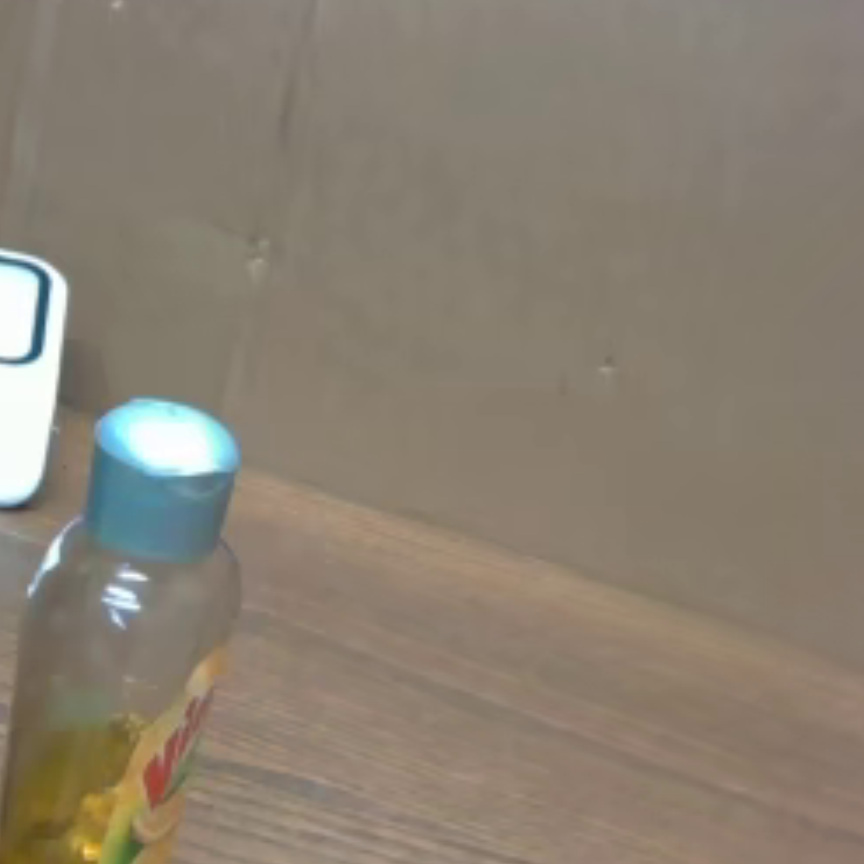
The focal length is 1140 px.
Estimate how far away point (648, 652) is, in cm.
57.1
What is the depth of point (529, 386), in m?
0.60
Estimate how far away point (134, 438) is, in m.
0.23
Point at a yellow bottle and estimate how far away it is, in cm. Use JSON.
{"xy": [134, 589], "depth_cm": 24.0}
